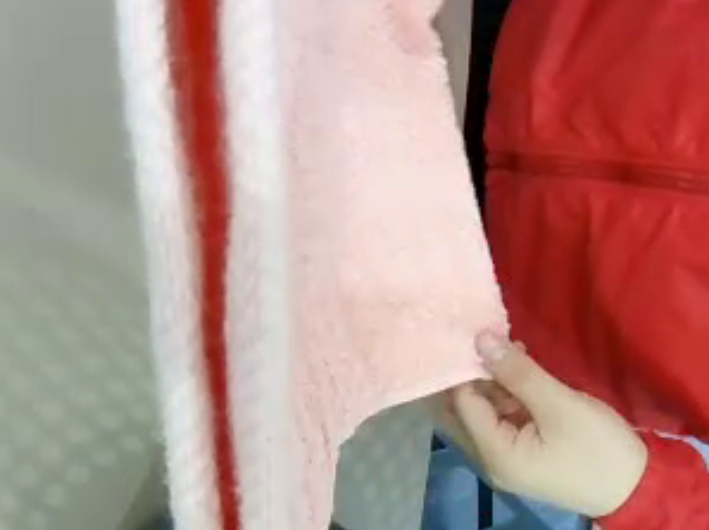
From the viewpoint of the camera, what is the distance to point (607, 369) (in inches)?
21.87

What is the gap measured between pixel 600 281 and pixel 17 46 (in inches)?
14.62

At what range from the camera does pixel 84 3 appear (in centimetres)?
46.4

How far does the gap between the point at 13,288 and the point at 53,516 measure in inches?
5.84

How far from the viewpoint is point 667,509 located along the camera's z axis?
46.1 cm

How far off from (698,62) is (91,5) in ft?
1.14

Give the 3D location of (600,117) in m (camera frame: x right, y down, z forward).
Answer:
(0.153, -0.093, 0.516)

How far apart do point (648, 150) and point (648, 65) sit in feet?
0.17

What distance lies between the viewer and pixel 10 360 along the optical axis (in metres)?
0.47

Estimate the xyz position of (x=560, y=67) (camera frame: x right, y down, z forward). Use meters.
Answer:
(0.136, -0.130, 0.546)

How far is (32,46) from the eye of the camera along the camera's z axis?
453 millimetres

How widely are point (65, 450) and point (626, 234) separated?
1.198 feet

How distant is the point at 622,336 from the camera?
521 mm

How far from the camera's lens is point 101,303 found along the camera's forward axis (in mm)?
494

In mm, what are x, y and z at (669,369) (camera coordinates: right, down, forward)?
(194, 59, 502)

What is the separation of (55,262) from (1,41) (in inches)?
5.22

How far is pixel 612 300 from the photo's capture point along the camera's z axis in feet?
1.70

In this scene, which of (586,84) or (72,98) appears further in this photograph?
(586,84)

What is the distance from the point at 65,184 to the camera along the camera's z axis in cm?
47.4
